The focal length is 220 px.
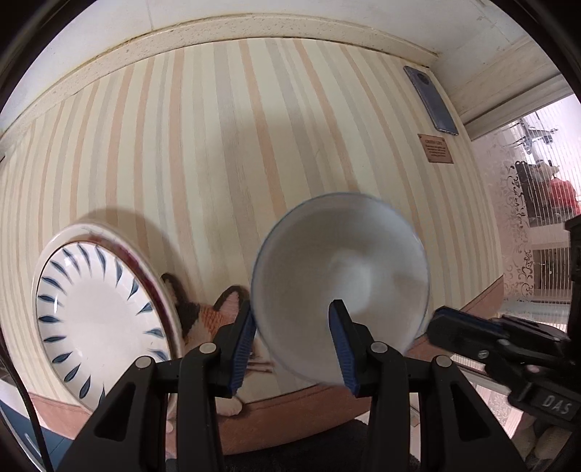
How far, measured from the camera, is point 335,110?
25.3 centimetres

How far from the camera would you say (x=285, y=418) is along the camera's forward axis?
0.663 ft

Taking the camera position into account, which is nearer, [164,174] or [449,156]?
[164,174]

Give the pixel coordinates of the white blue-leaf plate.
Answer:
(98, 312)

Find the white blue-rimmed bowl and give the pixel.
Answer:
(341, 287)

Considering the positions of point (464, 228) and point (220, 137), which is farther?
point (464, 228)

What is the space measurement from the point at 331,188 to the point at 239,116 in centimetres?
13.9

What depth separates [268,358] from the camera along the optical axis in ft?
0.690

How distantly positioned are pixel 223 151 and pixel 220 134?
24 millimetres

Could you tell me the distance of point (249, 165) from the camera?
0.225 metres

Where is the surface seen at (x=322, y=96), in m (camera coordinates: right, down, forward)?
(0.041, -0.198, 0.250)

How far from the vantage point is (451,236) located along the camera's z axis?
0.282 m

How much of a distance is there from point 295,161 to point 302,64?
0.172 meters

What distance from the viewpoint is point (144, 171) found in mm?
198

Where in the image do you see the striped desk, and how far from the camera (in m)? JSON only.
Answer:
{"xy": [254, 145], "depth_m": 0.228}

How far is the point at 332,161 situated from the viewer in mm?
246

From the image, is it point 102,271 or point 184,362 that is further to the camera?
point 102,271

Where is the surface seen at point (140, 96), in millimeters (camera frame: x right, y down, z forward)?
(-203, -199, 198)

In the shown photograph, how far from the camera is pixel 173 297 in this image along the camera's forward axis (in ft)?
0.645

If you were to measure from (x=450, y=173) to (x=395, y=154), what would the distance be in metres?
0.126
